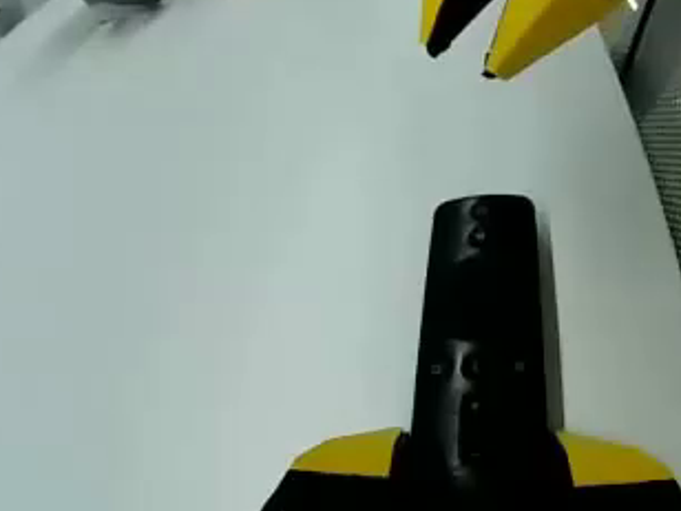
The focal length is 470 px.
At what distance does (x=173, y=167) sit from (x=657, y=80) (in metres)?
0.27

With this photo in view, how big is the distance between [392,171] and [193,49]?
24.5 cm

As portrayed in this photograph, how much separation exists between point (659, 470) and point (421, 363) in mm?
72

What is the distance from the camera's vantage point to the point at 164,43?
1.261 ft

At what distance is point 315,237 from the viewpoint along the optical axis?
0.20 metres

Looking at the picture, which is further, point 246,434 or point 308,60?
point 308,60

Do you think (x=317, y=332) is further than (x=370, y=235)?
No

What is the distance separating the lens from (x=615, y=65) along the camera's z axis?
22.7cm

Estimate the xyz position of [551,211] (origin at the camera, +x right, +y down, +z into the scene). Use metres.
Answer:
(0.084, -0.017, 0.172)

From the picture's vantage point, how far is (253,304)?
0.18 meters

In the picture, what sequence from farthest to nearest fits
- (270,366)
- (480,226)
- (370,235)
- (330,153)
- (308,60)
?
(308,60), (330,153), (370,235), (270,366), (480,226)

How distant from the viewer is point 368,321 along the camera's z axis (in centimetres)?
16.6

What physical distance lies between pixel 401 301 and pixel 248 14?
32.4 centimetres

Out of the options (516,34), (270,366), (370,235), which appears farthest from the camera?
(370,235)

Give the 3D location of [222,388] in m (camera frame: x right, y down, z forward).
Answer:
(-0.046, 0.048, 0.165)

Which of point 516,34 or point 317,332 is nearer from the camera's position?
point 516,34

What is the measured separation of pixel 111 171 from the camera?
0.27 metres

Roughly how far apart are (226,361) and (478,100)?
17.5 centimetres

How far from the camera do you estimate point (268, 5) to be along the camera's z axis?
37.7cm

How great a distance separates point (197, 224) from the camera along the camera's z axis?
22.0 centimetres

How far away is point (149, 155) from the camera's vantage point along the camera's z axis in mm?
268

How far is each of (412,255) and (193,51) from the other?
28.2 cm

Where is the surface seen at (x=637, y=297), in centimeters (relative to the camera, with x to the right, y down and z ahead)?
(10.2, 1.7, 13.9)
